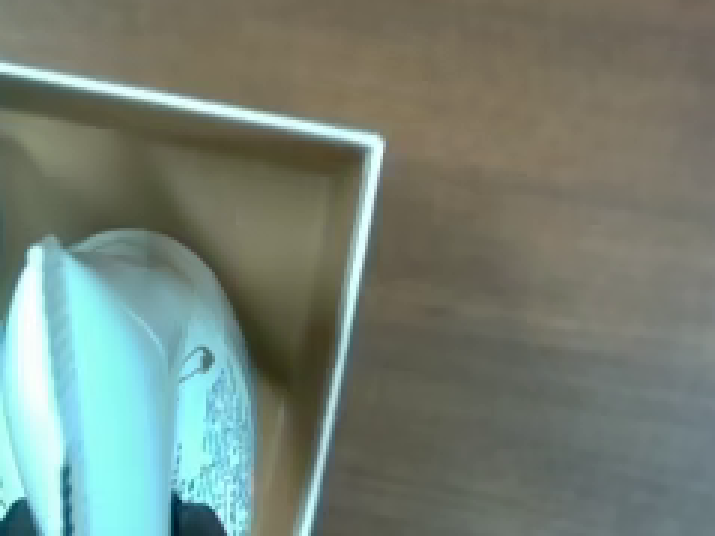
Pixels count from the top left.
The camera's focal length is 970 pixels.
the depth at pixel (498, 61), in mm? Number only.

365

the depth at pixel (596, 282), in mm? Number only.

370

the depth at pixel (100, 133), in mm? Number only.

345

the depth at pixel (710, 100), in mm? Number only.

374

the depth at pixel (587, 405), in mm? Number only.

370

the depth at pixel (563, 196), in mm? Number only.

368

